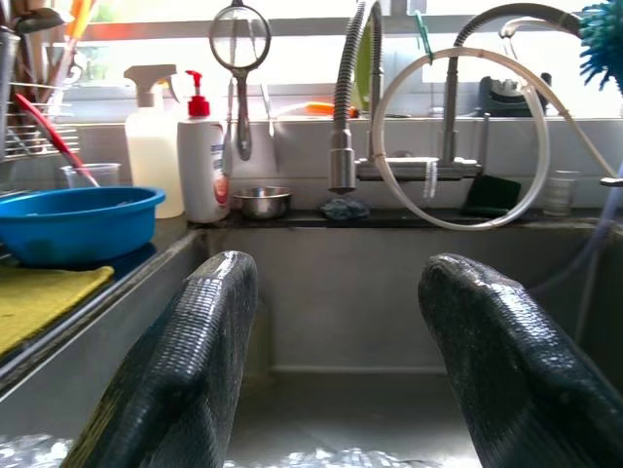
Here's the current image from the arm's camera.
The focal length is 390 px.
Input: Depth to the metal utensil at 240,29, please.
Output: 21.2 inches
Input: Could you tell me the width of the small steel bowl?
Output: 2.6 inches
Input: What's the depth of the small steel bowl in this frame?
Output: 20.8 inches
